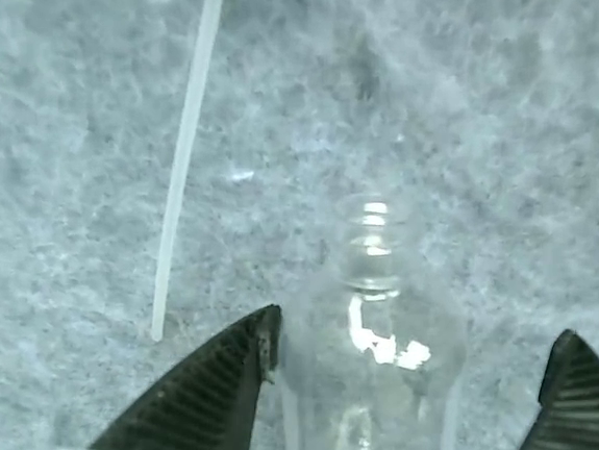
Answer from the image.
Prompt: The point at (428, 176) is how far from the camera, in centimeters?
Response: Depth: 11 centimeters.

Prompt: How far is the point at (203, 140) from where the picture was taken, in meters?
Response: I'd estimate 0.11 meters.

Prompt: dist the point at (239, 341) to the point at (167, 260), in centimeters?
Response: Looks like 3 centimeters.

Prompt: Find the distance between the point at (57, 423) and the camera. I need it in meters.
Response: It's 0.15 meters away.

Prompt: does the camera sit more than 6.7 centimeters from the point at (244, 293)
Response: Yep.

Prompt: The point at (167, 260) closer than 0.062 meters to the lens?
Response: Nope.

